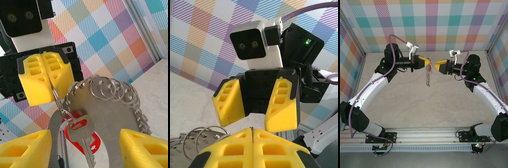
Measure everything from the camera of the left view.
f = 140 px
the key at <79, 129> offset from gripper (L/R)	left: 0.005 m
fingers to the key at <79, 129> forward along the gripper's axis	0.032 m
